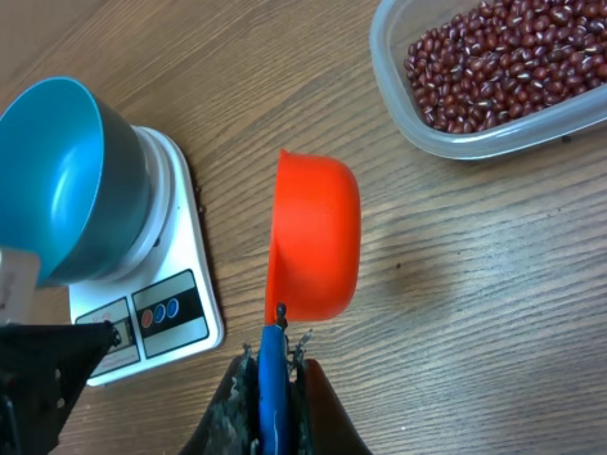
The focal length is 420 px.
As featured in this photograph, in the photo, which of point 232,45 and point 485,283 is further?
point 232,45

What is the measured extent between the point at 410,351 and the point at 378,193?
0.107 meters

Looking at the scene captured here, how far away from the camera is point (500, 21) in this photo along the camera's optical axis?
0.786ft

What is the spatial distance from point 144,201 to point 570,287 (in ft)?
0.943

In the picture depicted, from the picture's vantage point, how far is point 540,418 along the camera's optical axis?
22.8 cm

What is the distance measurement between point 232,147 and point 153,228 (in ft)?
0.312

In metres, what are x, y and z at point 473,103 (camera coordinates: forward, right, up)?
(0.232, 0.094, 0.068)

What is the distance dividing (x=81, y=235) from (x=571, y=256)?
0.969ft

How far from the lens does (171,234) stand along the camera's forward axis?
1.108 feet

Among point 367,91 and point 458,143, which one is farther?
point 367,91

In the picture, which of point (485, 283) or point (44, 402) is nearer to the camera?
point (44, 402)

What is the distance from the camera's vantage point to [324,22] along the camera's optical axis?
342 mm

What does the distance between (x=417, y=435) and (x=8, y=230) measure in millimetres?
360

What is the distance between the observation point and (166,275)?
1.096ft

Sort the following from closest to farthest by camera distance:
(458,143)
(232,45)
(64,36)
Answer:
1. (458,143)
2. (232,45)
3. (64,36)

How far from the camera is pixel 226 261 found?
13.27 inches

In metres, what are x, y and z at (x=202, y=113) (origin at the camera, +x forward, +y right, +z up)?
(0.382, -0.093, 0.105)

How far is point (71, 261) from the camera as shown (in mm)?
274

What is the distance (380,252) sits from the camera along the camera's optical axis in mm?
284

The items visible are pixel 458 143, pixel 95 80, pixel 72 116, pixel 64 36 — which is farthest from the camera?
pixel 64 36

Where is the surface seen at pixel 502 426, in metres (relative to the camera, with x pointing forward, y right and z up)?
(0.235, 0.111, -0.111)

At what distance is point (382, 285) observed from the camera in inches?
10.98

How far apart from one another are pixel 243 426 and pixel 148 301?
0.990 ft
